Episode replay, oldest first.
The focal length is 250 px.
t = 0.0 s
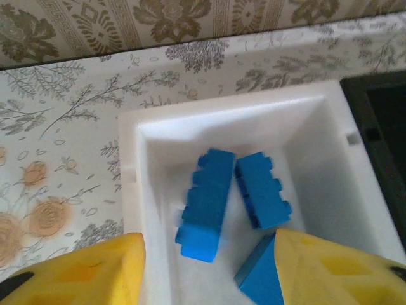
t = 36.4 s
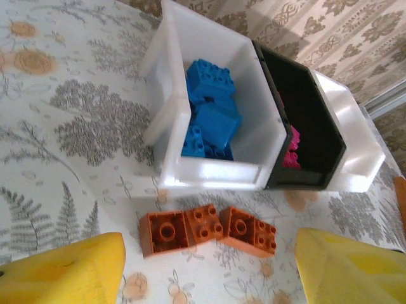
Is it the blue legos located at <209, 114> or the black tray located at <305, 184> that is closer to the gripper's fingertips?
blue legos
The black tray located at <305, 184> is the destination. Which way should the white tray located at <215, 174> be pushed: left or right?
right
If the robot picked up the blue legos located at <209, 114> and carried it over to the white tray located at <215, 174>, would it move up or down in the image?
down
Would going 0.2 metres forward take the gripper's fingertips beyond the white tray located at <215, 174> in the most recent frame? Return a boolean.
True
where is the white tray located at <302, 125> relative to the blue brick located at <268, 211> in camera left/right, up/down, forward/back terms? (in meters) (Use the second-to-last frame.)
right by 0.021, up by 0.054, back by 0.001
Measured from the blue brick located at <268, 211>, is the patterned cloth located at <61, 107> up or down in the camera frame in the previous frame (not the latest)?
up
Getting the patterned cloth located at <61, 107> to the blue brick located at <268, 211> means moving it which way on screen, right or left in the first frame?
right
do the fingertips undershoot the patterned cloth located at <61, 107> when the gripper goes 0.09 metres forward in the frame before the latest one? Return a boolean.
True
